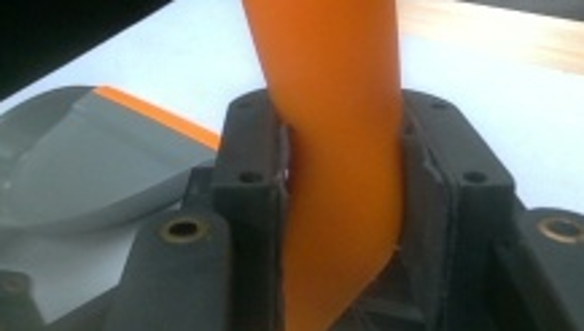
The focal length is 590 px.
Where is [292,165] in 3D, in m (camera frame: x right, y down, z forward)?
(0.000, 0.000, 0.096)

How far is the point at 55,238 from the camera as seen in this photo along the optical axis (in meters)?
0.354

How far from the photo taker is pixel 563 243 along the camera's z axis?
2.70 inches

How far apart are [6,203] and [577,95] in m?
0.370

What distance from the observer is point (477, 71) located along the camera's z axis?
15.77 inches

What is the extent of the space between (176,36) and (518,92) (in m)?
0.312

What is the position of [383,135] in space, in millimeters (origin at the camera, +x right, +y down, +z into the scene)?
(15, -5, 94)

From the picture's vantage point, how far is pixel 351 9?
8.2cm

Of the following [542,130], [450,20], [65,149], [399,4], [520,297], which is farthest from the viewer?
[399,4]

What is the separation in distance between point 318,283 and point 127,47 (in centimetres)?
48.9

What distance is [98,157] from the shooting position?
0.412 m

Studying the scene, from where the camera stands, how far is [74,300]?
0.320 m

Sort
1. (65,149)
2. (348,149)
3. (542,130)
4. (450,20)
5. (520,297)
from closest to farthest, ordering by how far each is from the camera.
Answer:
(520,297) → (348,149) → (542,130) → (65,149) → (450,20)

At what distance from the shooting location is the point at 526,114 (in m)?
0.357

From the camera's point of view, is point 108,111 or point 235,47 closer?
point 108,111

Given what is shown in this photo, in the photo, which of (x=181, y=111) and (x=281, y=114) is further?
(x=181, y=111)

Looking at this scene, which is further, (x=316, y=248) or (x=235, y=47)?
(x=235, y=47)

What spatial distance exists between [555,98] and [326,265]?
31.2 centimetres

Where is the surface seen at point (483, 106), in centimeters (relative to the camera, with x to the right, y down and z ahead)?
(12.1, -3.8, 37.1)

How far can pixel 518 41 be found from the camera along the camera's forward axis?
448 mm

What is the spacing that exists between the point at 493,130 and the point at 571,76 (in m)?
0.074

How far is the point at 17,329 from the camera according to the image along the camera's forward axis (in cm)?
5.9

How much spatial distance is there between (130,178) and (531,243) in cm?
34.5
